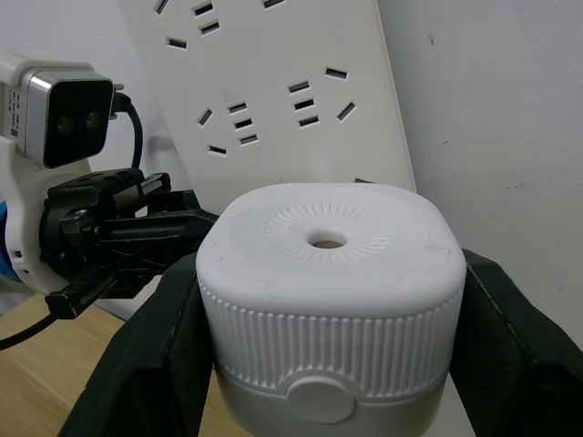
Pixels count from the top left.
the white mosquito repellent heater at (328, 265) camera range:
70 millimetres.
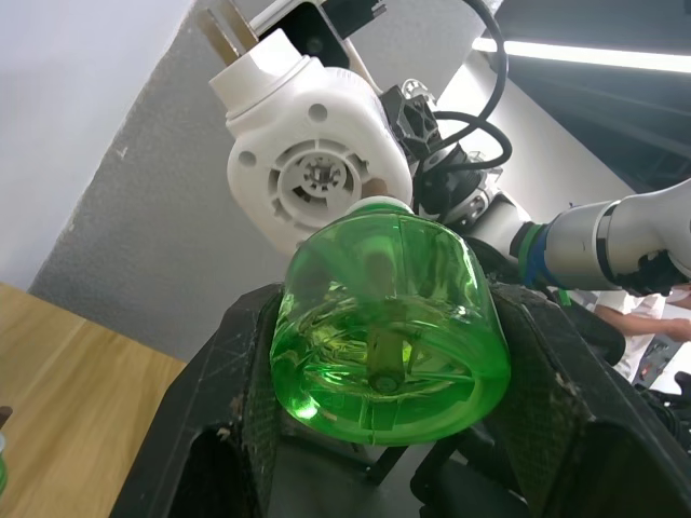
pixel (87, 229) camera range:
571 millimetres.
